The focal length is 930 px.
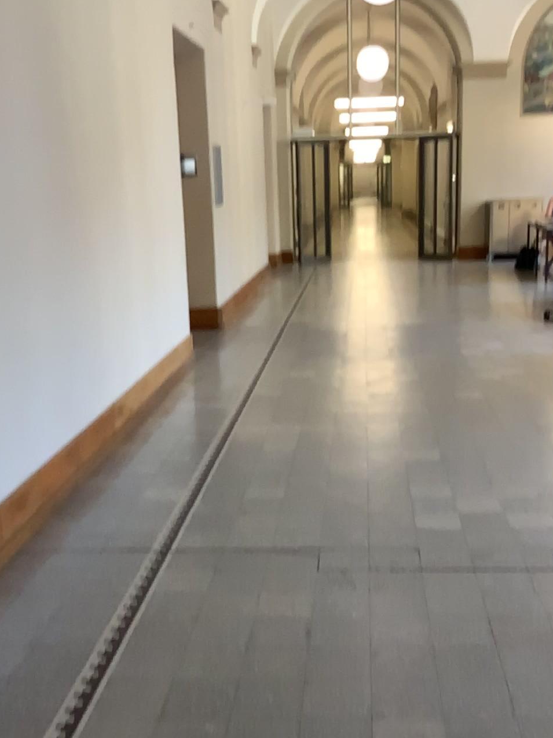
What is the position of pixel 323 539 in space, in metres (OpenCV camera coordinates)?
(0.20, 0.71, 3.90)

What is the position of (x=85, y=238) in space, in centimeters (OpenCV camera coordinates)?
(-102, -69, 502)

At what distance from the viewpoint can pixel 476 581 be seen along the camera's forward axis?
11.2 feet

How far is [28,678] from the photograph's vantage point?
2867 mm

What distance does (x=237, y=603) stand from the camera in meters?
3.33

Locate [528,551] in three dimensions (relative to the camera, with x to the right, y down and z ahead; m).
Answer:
(1.00, 0.73, 3.67)

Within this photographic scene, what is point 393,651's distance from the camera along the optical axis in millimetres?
2936

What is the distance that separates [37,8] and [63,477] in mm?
2215

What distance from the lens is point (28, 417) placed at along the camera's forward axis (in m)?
4.14

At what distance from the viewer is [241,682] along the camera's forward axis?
110 inches

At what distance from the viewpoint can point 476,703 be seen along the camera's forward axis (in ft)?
8.60

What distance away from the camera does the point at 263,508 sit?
14.1ft

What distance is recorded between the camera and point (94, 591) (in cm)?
348
